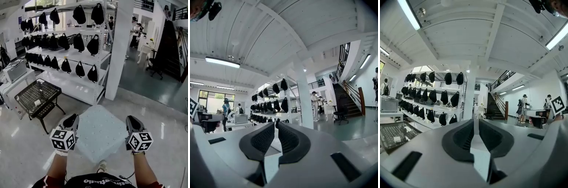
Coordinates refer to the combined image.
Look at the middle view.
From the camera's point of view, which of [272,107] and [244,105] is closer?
[272,107]

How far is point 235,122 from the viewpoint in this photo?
111.4cm

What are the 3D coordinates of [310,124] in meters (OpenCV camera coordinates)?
(0.647, 0.724, 1.183)

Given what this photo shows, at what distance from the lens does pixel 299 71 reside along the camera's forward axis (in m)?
1.519

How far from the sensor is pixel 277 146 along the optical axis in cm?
119.4

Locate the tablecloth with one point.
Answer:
(272, 165)

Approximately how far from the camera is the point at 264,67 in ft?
6.796

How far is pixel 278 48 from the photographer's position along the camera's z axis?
4.512 feet

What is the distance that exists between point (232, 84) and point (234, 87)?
35.97 inches

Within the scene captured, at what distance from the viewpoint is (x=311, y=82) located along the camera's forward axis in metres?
6.847

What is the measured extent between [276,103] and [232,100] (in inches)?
184.53

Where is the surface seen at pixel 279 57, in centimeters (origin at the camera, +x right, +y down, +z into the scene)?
(-14.8, -127.0, 170.8)

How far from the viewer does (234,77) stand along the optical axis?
2.233 meters

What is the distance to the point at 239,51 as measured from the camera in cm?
111.7

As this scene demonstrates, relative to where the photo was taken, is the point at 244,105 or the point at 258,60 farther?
the point at 244,105

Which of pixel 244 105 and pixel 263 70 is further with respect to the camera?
pixel 244 105

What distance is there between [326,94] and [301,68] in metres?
4.171

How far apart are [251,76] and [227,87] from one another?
1884 mm
